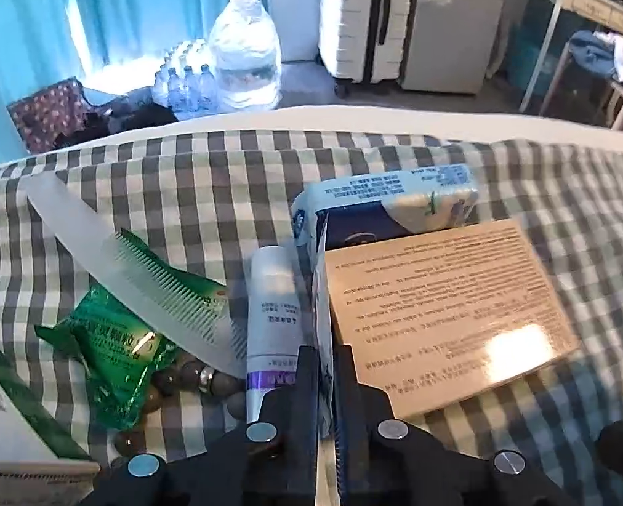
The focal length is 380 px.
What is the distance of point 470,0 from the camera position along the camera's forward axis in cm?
111.2

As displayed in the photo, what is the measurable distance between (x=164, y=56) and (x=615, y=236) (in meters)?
1.88

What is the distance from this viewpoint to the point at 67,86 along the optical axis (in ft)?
3.72

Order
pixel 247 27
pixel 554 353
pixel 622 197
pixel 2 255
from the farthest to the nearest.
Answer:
1. pixel 247 27
2. pixel 622 197
3. pixel 2 255
4. pixel 554 353

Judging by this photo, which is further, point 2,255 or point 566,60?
point 566,60

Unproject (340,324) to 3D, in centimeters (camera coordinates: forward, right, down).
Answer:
(13.4, 1.0, 2.5)

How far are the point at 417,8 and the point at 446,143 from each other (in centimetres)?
128.2

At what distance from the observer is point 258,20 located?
105.4cm

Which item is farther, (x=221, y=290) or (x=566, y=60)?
(x=566, y=60)

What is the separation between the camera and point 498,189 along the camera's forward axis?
0.19 meters

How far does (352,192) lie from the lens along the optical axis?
14.4cm

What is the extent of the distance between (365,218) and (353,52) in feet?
4.45

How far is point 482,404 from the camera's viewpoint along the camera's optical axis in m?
0.14

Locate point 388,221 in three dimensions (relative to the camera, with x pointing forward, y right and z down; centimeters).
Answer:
(14.7, 3.0, -1.2)

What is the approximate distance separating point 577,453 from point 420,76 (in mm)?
1538

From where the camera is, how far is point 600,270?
0.562ft

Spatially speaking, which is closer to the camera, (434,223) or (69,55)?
(434,223)

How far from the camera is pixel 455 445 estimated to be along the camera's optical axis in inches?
5.20

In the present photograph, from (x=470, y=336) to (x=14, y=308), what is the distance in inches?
8.59

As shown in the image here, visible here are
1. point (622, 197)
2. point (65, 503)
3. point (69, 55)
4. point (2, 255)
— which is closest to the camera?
point (65, 503)

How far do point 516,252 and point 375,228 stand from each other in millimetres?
70

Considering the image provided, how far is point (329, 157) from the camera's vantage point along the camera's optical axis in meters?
0.20

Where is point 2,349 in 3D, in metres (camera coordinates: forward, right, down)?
(0.141, -0.158, 0.048)
